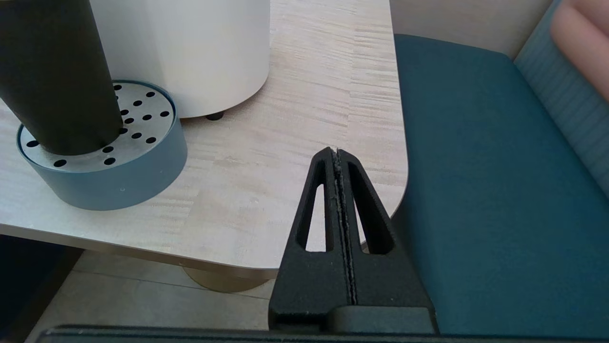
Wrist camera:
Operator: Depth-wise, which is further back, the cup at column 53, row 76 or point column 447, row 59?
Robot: point column 447, row 59
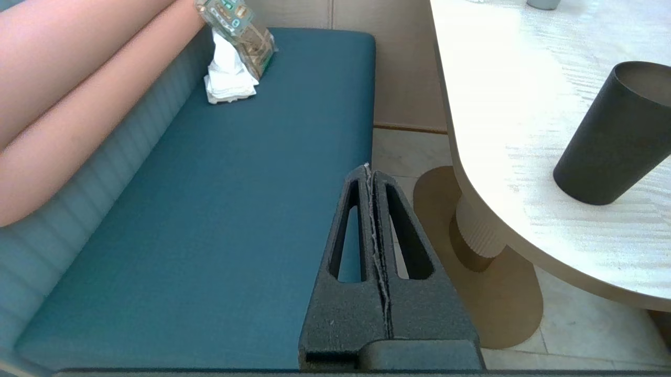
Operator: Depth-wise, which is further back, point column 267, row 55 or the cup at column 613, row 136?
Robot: point column 267, row 55
